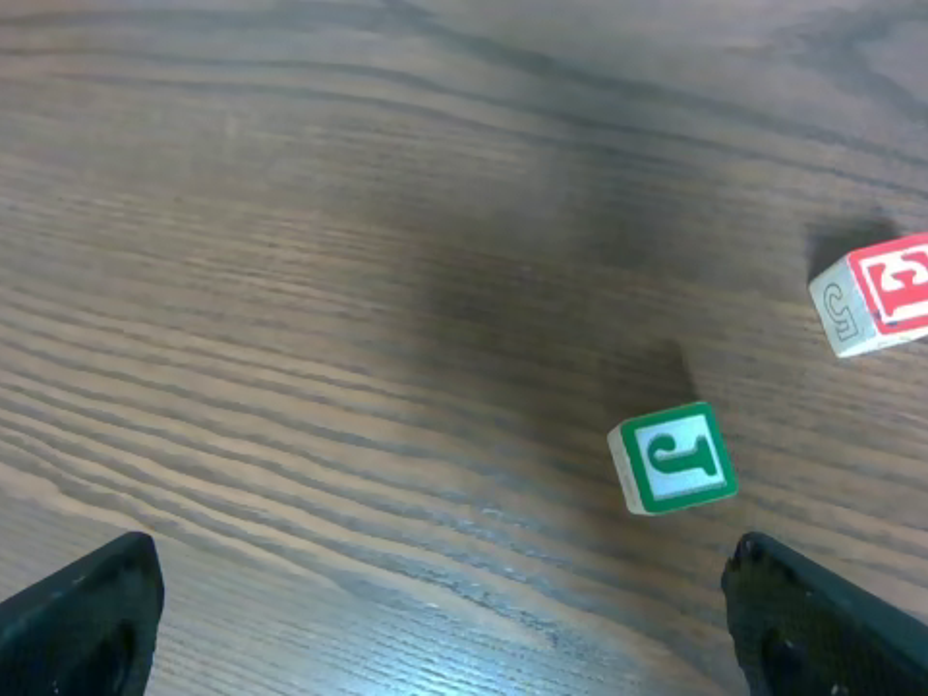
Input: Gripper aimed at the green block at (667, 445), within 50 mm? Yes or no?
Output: no
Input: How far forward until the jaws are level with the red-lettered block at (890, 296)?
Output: approximately 116 mm
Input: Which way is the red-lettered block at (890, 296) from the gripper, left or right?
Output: right
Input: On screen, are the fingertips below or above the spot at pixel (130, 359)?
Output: below
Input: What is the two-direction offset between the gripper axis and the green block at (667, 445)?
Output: 73 mm to the right, then 42 mm down
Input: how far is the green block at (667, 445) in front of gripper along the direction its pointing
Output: approximately 93 mm
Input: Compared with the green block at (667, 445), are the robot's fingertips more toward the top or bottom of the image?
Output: bottom
